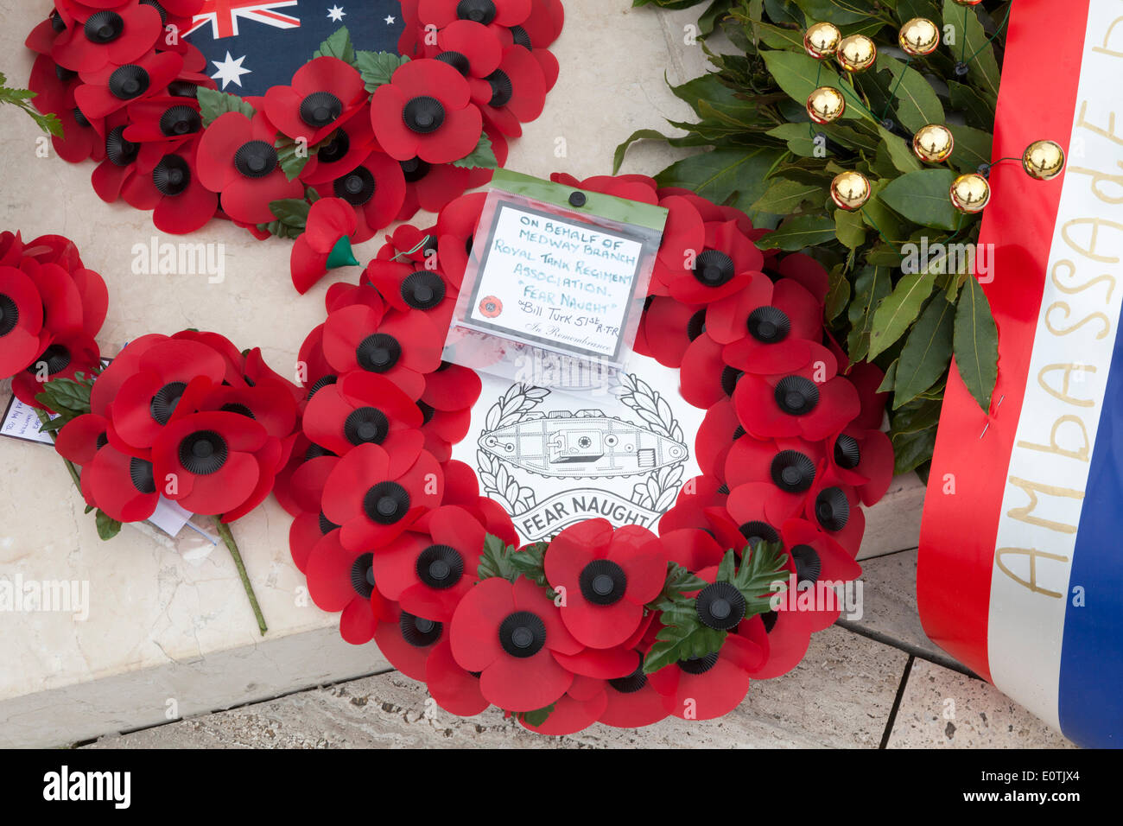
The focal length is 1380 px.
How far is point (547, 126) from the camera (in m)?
1.123
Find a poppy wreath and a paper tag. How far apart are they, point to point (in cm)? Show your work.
Poppy wreath: pixel (595, 570), depth ≈ 91.4 cm
Paper tag: pixel (556, 282), depth ≈ 100.3 cm
Offset in the image plane ≈ 20.0 cm
Depth offset = 100.3 − 91.4 = 8.9 cm
Straight-line distance = √(offset in the image plane² + depth offset²) = √(20.0² + 8.9²) = 21.9 cm
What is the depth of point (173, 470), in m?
0.938
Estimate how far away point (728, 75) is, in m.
1.071
